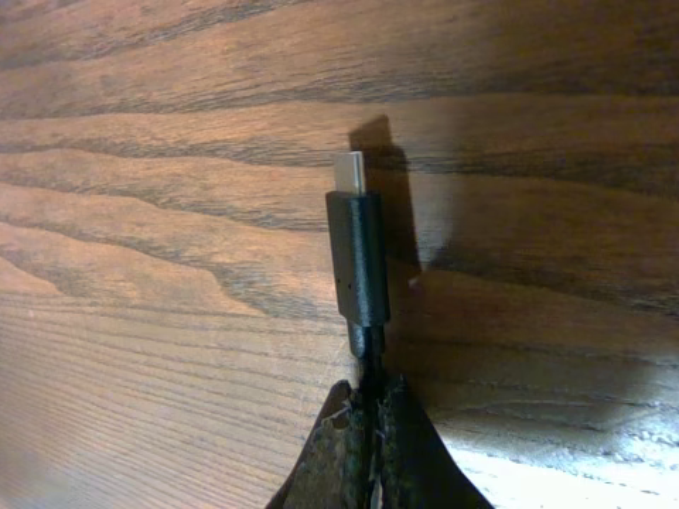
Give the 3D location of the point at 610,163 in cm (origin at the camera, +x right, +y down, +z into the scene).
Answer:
(3.7, -1.3, 6.1)

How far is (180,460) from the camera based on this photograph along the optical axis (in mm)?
155

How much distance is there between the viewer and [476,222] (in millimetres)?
74

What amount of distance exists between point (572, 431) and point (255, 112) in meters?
0.082

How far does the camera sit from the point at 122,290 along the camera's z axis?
13.6 cm

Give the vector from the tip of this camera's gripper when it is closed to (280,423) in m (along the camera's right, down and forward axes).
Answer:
(-0.019, 0.009, 0.025)

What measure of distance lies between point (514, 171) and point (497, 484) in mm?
63

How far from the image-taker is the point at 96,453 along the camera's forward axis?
0.627ft

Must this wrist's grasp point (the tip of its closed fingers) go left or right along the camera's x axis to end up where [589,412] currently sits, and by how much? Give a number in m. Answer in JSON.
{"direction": "right", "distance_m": 0.038}

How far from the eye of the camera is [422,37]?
0.224 feet

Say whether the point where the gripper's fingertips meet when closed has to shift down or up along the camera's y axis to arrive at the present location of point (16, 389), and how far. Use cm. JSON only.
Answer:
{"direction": "down", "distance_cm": 2.7}

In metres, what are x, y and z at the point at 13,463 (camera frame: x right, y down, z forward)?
(-0.177, 0.114, 0.256)

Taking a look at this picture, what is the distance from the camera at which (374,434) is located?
0.082 m

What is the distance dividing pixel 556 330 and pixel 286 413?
0.234 ft

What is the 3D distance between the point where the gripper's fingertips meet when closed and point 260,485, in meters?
0.059

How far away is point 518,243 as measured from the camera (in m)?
0.071

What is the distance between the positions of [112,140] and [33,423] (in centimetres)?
17.1

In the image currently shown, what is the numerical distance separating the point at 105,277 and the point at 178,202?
4.7 cm

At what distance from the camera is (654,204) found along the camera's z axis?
60 mm

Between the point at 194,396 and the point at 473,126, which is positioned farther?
the point at 194,396

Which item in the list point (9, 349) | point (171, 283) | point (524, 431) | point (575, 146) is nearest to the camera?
point (575, 146)

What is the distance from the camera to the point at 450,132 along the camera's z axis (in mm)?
71

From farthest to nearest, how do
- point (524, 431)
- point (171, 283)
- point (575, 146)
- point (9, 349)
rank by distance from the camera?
point (9, 349) → point (171, 283) → point (524, 431) → point (575, 146)

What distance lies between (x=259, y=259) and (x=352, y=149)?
1.39 inches

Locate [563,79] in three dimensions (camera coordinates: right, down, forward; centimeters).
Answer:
(3.0, -2.4, 6.0)

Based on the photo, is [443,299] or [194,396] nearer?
[443,299]

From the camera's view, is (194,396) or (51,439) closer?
(194,396)
